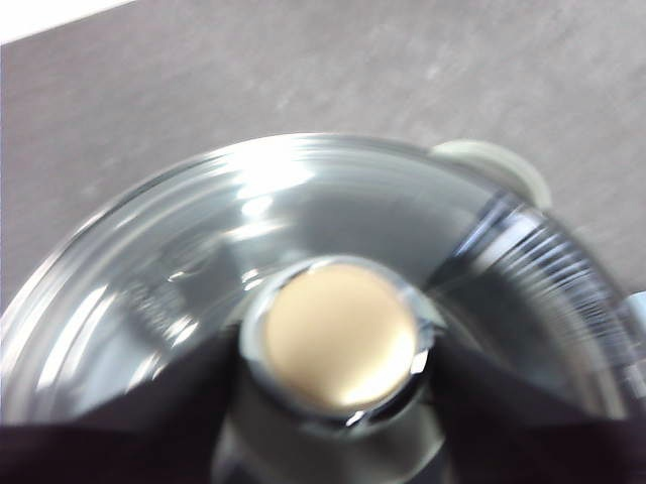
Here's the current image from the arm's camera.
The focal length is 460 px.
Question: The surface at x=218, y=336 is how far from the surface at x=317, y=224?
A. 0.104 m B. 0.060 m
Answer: A

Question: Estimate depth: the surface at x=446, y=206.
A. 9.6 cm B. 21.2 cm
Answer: B

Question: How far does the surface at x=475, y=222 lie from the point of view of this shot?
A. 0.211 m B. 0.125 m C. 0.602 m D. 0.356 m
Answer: A

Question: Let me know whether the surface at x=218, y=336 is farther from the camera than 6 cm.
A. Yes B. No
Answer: A

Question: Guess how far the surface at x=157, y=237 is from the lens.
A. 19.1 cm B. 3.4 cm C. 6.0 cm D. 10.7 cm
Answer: A

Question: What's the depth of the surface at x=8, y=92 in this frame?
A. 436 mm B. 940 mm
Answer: A

